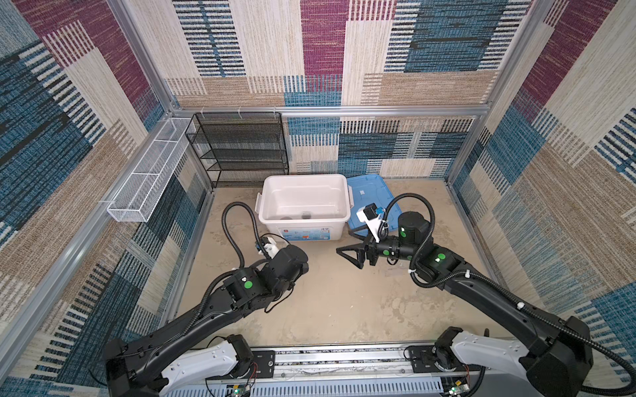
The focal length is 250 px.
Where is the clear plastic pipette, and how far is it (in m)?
(303, 284), 0.903 m
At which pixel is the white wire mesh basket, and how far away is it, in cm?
(138, 198), 71.7 cm
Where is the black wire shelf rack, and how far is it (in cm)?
(233, 149), 112.2 cm
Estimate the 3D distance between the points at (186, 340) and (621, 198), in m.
0.94
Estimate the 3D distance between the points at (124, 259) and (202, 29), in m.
0.72
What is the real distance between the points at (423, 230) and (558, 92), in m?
0.60
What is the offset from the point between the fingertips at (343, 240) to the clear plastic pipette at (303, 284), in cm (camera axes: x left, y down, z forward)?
12.4, 18.6, 20.2
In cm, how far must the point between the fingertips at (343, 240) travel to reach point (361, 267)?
10.0
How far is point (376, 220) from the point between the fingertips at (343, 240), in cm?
12.7
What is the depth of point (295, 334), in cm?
79.6
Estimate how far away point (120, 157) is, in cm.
72.1
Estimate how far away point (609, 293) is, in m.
0.59
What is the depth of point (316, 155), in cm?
116.7
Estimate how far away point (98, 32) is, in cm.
65.6
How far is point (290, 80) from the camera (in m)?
0.90
